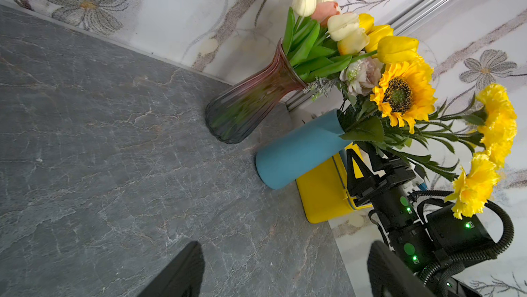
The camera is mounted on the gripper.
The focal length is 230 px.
Operator question: is the sunflower @ (403,92) to the gripper's left in this view? Format: JSON
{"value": false}
What lateral offset separates the blue vase @ (294,153) from the gripper's fingertips (mm)? Format: JSON Count right as positive.
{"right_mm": 24}
Along the approach vector, what's the offset from the TCP to the blue vase @ (294,153) (mm)? Format: JSON
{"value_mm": 326}
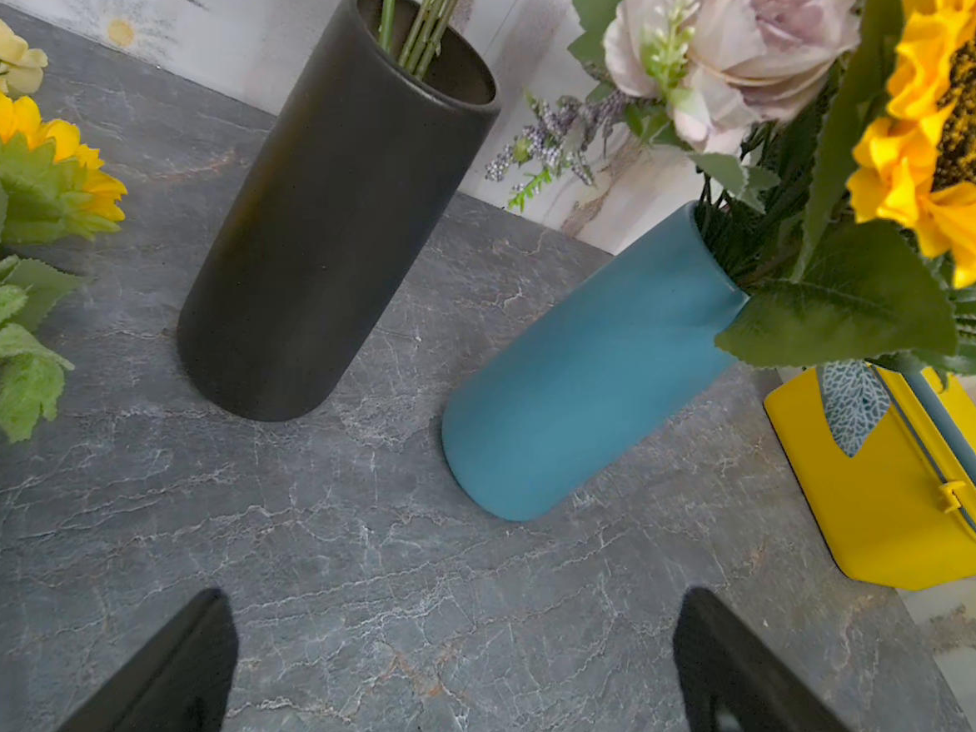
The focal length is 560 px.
Operator question: is the blue vase @ (615,358) to the gripper's left in this view? Format: JSON
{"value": false}
What lateral offset separates the black vase @ (371,146) from the gripper's fingertips (mm)? Format: JSON Use signs: + is right.
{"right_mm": -28}
Along the approach vector, what's the offset from the TCP to the blue vase @ (615,358) (mm)? Format: JSON
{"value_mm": 177}
